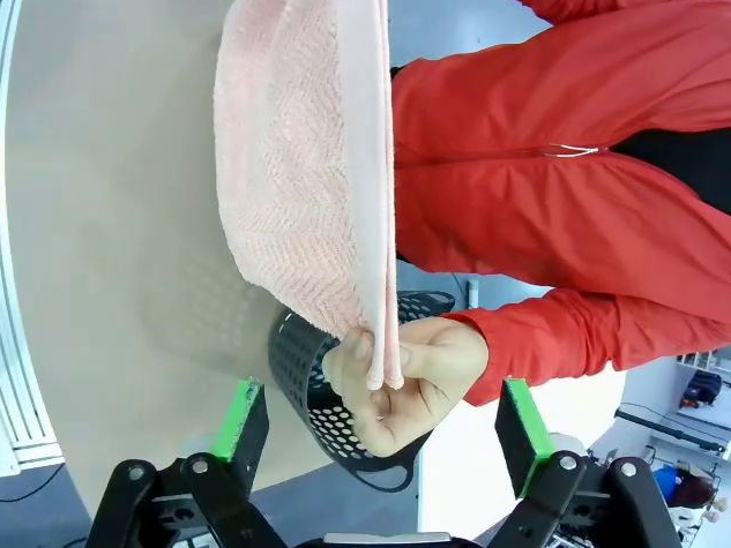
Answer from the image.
What depth would a depth sensor at the camera report for the basket at (310, 366)? Maybe 47.4 centimeters.
What depth would a depth sensor at the camera report for the spot at (45, 382)? Maybe 44.8 centimeters.
What depth would a depth sensor at the camera report for the spot at (472, 414)? Maybe 96.7 centimeters.
What depth would a depth sensor at the camera report for the spot at (494, 154)? Maybe 53.7 centimeters.
What depth would a depth sensor at the camera report for the spot at (274, 523)? Maybe 165.4 centimeters.
